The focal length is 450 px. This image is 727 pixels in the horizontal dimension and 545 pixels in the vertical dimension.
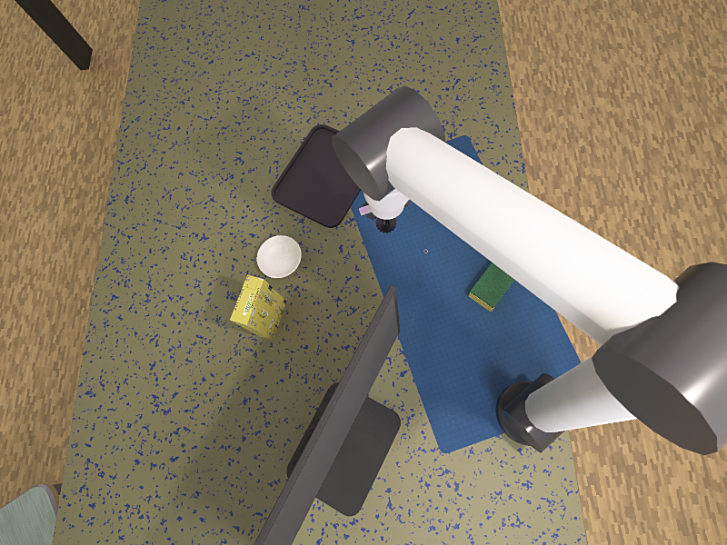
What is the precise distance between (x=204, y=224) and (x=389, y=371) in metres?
0.584

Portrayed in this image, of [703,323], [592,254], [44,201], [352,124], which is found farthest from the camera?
[44,201]

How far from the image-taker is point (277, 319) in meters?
1.006

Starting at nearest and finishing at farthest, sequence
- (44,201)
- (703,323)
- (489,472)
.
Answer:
(703,323) < (489,472) < (44,201)

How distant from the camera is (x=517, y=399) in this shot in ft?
2.649

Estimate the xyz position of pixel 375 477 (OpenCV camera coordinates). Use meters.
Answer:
(0.024, 0.409, 0.897)

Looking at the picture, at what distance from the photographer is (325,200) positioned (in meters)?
1.107

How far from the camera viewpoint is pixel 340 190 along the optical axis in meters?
1.112

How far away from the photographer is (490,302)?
0.950m

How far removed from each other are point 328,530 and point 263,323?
0.428m

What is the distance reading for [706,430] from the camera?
286mm

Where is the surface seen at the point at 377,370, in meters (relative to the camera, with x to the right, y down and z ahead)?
(0.026, 0.181, 0.834)

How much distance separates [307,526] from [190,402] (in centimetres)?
35.9

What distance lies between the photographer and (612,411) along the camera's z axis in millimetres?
438

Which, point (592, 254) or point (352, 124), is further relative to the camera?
point (352, 124)

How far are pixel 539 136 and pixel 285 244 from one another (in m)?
1.264

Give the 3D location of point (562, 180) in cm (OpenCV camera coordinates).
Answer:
(77.4, -36.0, 175.1)

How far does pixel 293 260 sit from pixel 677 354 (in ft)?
2.823

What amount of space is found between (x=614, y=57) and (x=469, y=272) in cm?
151.3

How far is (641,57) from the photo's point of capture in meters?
1.889

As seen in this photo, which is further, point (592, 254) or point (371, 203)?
point (371, 203)

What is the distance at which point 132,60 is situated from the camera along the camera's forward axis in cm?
131.4
